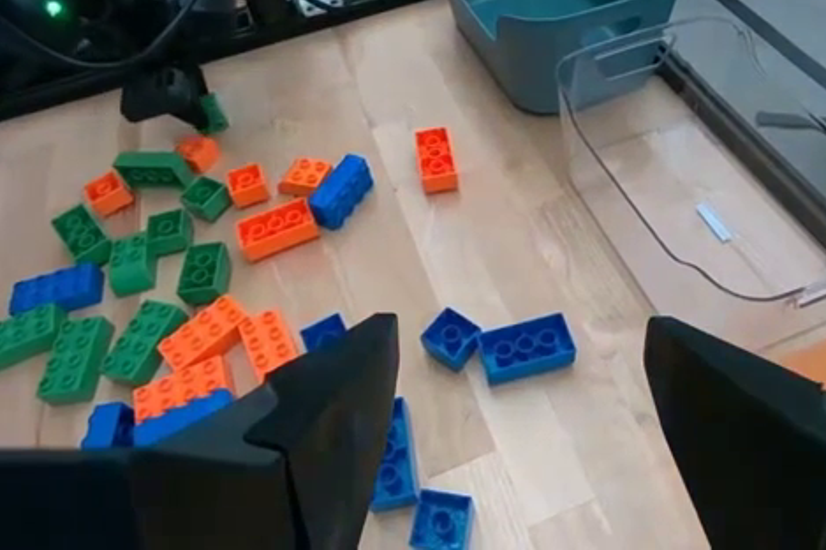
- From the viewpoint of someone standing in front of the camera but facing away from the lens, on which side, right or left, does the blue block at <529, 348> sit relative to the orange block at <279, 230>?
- right
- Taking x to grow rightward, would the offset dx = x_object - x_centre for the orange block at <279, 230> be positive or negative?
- negative
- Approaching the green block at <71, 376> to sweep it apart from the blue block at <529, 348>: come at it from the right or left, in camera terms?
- right
